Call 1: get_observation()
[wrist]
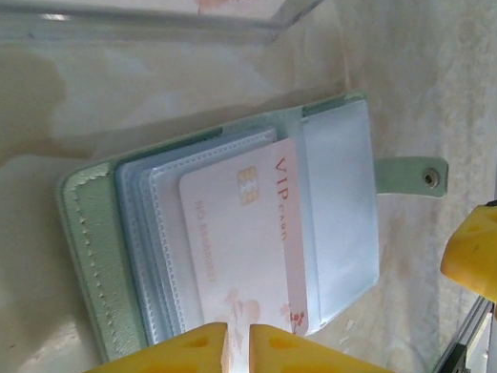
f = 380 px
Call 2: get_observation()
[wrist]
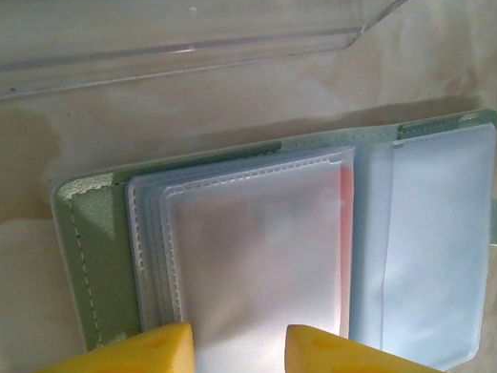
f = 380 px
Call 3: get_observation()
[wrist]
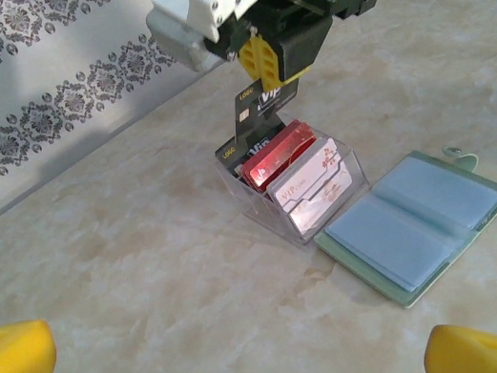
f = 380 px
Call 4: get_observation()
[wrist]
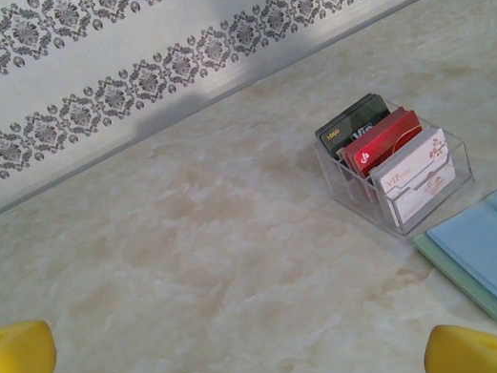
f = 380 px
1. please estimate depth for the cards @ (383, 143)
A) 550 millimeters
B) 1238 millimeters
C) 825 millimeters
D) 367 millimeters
D) 367 millimeters
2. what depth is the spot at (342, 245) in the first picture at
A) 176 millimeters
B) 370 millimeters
A) 176 millimeters
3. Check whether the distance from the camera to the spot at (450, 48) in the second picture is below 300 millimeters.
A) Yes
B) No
A) Yes
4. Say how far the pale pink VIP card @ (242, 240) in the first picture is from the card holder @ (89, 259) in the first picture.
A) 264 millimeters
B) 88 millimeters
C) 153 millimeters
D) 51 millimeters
D) 51 millimeters
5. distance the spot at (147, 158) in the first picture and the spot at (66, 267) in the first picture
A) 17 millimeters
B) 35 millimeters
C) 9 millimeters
B) 35 millimeters
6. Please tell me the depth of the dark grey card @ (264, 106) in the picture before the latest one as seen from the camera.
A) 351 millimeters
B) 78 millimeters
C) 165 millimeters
A) 351 millimeters
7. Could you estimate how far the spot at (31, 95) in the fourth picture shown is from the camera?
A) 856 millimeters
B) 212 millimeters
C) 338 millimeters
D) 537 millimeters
D) 537 millimeters
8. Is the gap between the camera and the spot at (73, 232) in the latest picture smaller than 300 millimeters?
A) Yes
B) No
B) No
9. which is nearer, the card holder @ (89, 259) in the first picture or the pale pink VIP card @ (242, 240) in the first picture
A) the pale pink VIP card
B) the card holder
B) the card holder
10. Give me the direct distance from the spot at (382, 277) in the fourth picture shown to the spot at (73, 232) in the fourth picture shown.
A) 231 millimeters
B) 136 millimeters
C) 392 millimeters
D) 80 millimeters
C) 392 millimeters
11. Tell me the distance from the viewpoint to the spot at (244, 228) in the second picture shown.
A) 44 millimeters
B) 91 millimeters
B) 91 millimeters
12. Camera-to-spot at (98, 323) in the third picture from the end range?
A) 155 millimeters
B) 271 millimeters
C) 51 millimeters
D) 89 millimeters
D) 89 millimeters
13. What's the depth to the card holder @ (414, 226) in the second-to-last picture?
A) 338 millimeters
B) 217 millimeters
A) 338 millimeters
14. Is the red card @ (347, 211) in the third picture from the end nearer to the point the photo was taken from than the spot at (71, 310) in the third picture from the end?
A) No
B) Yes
A) No
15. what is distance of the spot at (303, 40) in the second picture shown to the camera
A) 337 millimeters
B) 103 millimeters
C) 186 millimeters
B) 103 millimeters
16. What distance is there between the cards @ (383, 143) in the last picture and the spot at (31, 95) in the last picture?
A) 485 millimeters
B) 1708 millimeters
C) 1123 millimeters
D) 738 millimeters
A) 485 millimeters
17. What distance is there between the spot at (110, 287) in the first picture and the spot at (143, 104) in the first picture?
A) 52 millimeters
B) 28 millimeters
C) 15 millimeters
A) 52 millimeters
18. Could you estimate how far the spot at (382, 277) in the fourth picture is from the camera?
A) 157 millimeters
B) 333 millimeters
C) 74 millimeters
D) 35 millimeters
B) 333 millimeters
